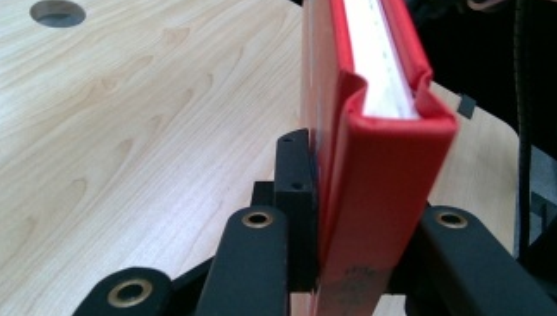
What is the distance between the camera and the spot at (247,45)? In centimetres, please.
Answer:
Roughly 44.4 cm.
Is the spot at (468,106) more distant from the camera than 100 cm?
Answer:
no
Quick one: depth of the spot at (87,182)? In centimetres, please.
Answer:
Approximately 28.7 cm.
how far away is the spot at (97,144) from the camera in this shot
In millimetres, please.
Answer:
Maybe 309 mm.
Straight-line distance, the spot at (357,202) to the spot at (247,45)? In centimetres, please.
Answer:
Close to 41.2 cm.
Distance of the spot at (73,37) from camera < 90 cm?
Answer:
yes
